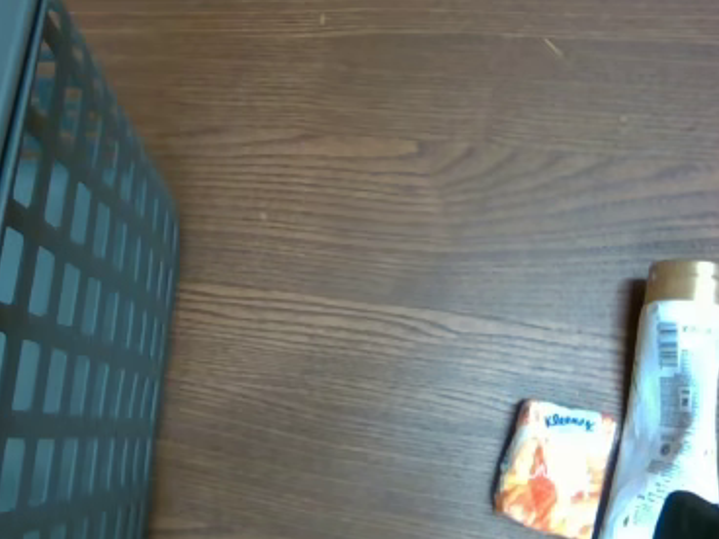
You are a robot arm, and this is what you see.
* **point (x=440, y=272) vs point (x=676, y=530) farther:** Point (x=440, y=272)
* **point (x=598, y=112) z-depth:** 46.3 centimeters
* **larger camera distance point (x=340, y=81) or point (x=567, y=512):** Point (x=340, y=81)
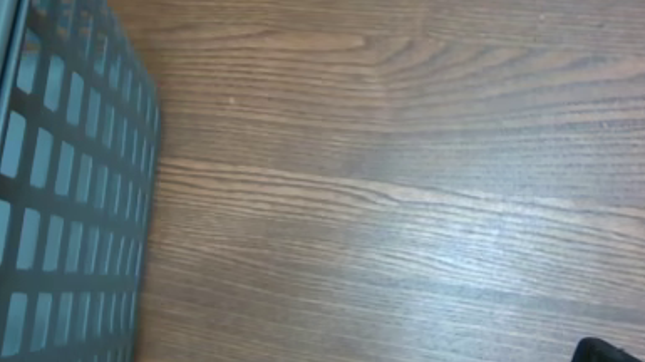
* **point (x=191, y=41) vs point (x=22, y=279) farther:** Point (x=191, y=41)
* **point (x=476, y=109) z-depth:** 44.5 centimeters
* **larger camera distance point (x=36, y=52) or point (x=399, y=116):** Point (x=399, y=116)
